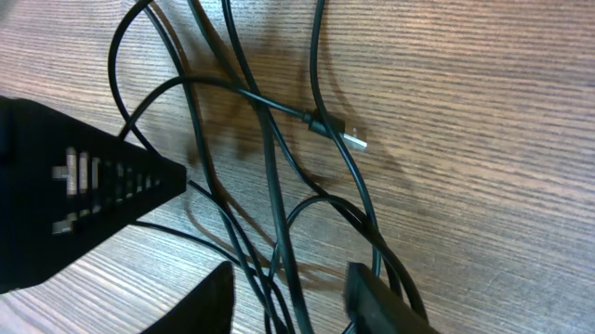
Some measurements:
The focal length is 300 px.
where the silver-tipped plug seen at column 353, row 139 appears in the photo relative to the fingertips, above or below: above
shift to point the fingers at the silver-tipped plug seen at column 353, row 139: right 3.0 cm, then up 2.0 cm
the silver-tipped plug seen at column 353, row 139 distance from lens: 15.4 cm
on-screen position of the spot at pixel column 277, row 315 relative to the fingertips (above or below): below
